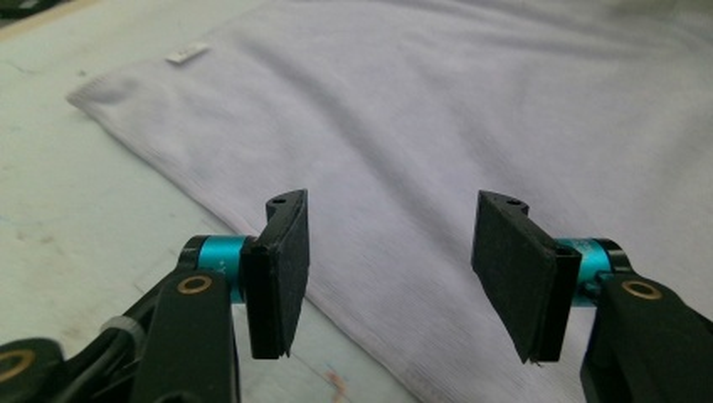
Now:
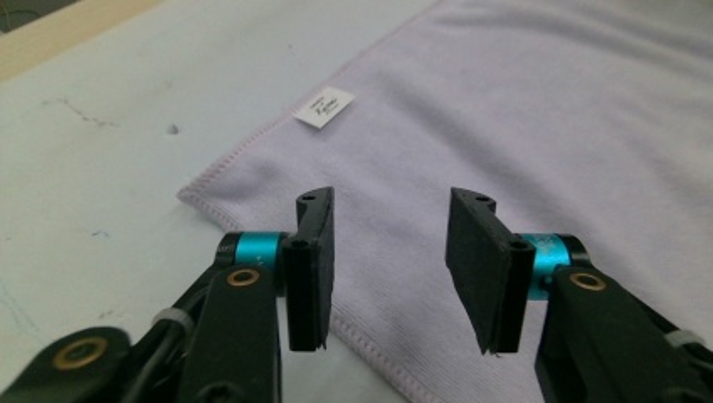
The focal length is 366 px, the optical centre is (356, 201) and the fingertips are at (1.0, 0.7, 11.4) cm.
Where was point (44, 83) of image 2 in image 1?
out of view
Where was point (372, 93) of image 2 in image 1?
[231, 46]
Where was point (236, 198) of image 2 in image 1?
[110, 102]
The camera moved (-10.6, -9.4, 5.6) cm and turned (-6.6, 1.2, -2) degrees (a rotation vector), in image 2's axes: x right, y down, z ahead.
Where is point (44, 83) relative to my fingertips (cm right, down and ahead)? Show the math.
Same point in image 1: out of view, so can't triangulate
Depth by eye ≈ 19.1 cm
Right of the camera ≈ -16.5 cm
Down from the camera ≈ -6.3 cm
From the fingertips = (right, down, depth) - fingertips = (-16.5, -6.3, 19.1) - (1.0, 0.7, 11.4) = (-17.5, -7.0, 7.7) cm
Between the fingers? no
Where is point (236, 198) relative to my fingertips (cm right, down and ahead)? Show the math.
Same point in image 1: (110, 102)
Lens distortion: small
Without the rotation = (110, 102) rotated by (6.6, -1.2, 2) degrees = (93, 44)
Shift in y = 44 - 198 = -154 px
Pixels from centre = 44 - 201 = -157 px
Depth = (focal length × move down - pixels from centre × move ahead) / shift = (366 × (-9.4) - (-157) × 5.6) / (-154) = (-3440.4 - (-879.2)) / (-154) = -2561.2 / (-154) = 16.6 cm
Right of the camera = (x - centre x) × depth / focal length = (236 - 356) × 16.6 / 366 = -5.4 cm
Down from the camera = (y - centre y) × depth / focal length = (198 - 201) × 16.6 / 366 = -0.1 cm
From the fingertips = (right, down, depth) - fingertips = (-5.4, -0.1, 16.6) - (1.0, 0.7, 11.4) = (-6.4, -0.8, 5.2) cm
Between the fingers? no
